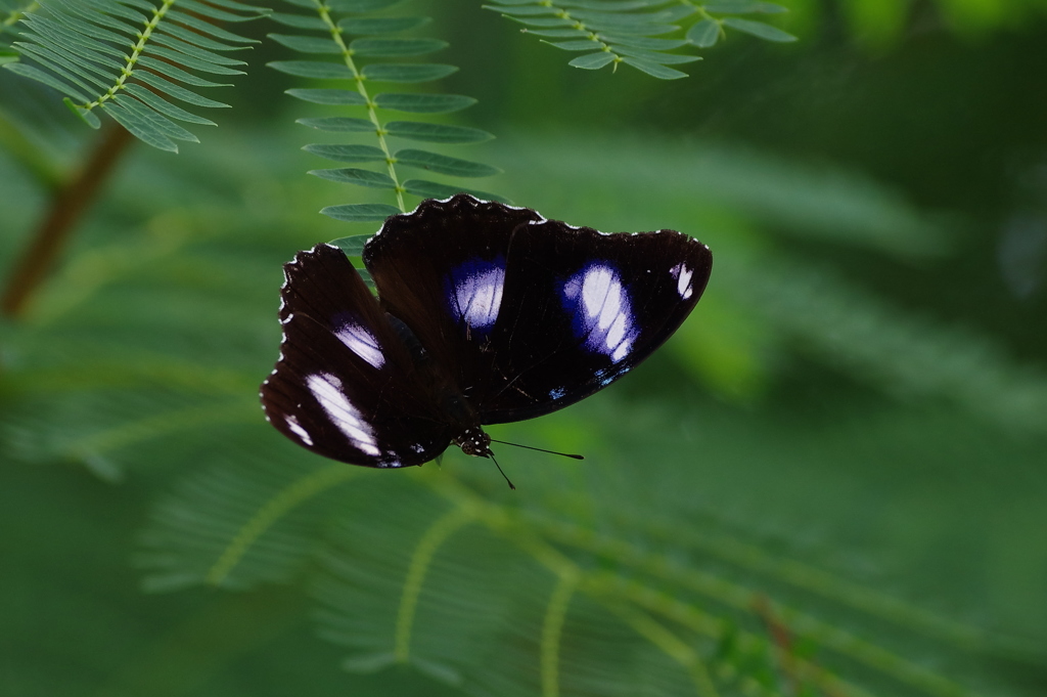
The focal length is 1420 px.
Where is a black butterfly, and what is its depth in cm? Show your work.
Position in the image: (466, 325)
Endpoints: (262, 386), (711, 260)
Size in the image = sqrt((711 - 262)**2 + (386 - 260)**2) = 466 px
Real size ~ 7.2 cm
Distance from the camera = focal length * real size / size in the image = 1420 * 7.2 / 466 = 21.9 cm
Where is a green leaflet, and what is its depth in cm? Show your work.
Position in the image: (436, 132)
Endpoints: (385, 128), (493, 136)
Size in the image = sqrt((493 - 385)**2 + (136 - 128)**2) = 108 px
Real size ~ 1.5 cm
Distance from the camera = focal length * real size / size in the image = 1420 * 1.5 / 108 = 19.7 cm
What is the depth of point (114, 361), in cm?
31.9
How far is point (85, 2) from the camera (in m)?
0.186
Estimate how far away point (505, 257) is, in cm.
21.9
